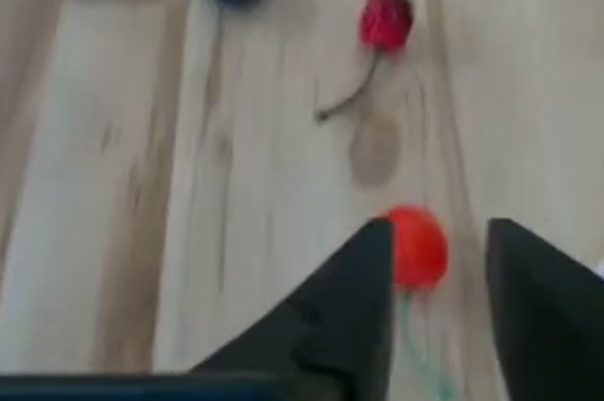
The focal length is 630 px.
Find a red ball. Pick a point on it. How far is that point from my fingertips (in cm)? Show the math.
Where the fingertips would meet: at (452, 251), depth ≈ 11.0 cm
Red ball: at (421, 249), depth ≈ 18.6 cm
Forward = object depth - fingertip depth = 18.6 - 11.0 = 7.6 cm
Right of the fingertips ≈ -0.2 cm
Down from the fingertips ≈ 1.3 cm
Straight-line distance = √(forward² + right² + down²) = √(7.6² + (-0.2)² + 1.3²) = 7.7 cm
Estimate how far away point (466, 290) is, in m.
0.195
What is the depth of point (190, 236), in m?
0.191
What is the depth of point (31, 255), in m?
0.182
